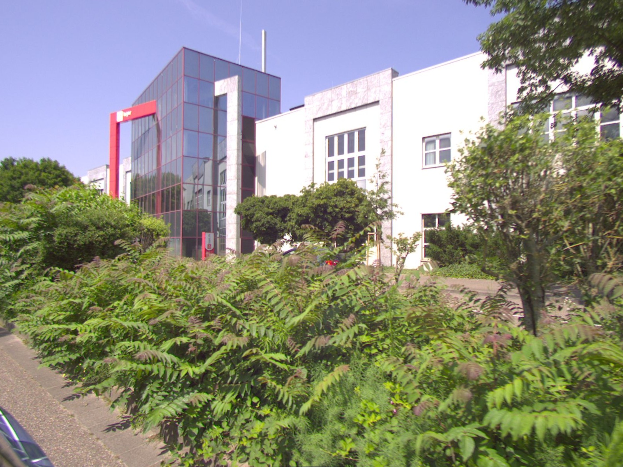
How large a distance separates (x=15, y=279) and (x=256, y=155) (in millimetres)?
31573

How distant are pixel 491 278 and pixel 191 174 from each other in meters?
26.4

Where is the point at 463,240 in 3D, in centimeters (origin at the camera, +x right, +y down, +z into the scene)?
(698, 31, 1767)

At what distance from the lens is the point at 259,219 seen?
83.8 feet

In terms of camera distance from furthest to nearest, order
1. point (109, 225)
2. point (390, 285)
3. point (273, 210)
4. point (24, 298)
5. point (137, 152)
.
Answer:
point (137, 152) → point (273, 210) → point (390, 285) → point (109, 225) → point (24, 298)

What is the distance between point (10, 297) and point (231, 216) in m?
27.3

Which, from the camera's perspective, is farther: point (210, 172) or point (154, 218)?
point (210, 172)

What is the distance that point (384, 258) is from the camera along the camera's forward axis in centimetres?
343

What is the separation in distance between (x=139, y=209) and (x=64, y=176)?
50.4 m

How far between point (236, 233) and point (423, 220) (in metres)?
15.9

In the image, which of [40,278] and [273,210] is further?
[273,210]

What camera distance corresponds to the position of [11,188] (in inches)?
1854

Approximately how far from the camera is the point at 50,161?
51749mm

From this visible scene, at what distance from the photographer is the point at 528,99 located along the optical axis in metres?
2.45

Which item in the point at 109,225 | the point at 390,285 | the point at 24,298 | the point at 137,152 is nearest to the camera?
the point at 24,298

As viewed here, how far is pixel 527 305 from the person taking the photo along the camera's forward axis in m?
9.76

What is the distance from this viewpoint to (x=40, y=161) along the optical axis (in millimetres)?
50864

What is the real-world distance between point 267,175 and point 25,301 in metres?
30.4

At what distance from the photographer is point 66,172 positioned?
2037 inches

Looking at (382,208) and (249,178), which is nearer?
(382,208)

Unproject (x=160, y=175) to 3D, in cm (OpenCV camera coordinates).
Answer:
(-1467, -548, 3796)

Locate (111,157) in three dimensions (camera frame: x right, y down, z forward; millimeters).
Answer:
(-22246, -8260, 43632)

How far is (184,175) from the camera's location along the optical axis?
3343cm
